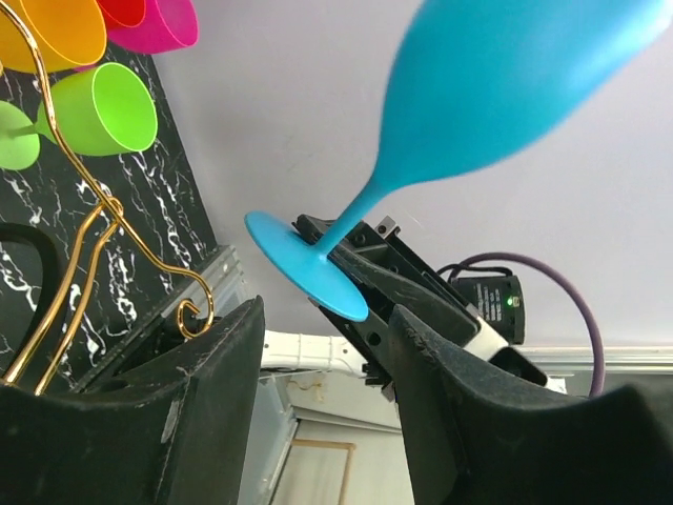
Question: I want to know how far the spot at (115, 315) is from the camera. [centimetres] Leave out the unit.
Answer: 57

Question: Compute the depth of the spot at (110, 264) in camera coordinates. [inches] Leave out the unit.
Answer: 23

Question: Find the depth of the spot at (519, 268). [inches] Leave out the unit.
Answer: 30

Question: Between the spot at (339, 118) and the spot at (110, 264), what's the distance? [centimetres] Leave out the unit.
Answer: 43

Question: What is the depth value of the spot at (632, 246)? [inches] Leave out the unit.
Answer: 27

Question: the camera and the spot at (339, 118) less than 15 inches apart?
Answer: no

